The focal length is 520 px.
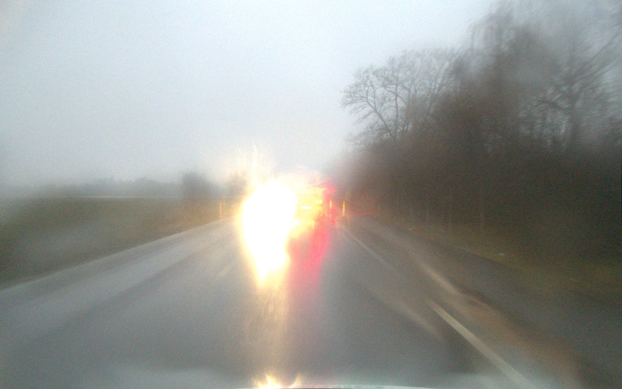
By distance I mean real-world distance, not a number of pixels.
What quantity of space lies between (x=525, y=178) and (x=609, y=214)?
9.33 ft

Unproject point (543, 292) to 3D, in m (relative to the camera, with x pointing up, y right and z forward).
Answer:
(-1.76, 4.13, 9.49)

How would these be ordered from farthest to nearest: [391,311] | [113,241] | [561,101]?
[561,101]
[113,241]
[391,311]

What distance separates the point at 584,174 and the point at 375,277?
8624 millimetres

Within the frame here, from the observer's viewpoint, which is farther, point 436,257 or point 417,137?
point 417,137

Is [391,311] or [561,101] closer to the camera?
[391,311]

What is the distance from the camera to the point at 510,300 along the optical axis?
27.7 feet

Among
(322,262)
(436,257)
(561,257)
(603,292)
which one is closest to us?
(603,292)

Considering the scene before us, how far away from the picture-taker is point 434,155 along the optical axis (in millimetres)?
25747

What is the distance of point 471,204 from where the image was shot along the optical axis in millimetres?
25898

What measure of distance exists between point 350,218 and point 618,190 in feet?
77.6

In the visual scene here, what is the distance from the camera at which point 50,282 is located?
10.1 metres

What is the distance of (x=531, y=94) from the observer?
59.4 ft

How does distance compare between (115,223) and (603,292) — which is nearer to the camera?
(603,292)

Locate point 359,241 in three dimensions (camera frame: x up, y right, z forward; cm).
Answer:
(-157, 143, 1724)

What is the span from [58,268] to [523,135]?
47.5 ft

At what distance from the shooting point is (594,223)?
566 inches

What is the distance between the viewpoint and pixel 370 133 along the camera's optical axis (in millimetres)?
40262

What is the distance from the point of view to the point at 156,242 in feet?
58.2

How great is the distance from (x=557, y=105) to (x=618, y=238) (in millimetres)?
8864

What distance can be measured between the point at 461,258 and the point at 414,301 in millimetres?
7275

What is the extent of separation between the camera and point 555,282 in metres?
10.9

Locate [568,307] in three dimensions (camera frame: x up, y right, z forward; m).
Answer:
(-1.72, 3.92, 8.13)
